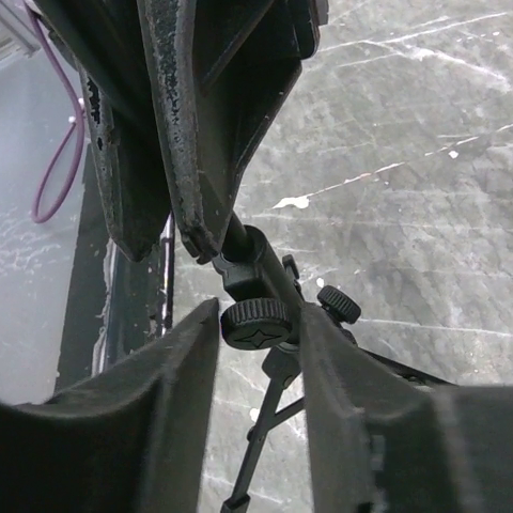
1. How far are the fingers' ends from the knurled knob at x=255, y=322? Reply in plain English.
The distance from the fingertips to the knurled knob at x=255, y=322 is 6 mm.
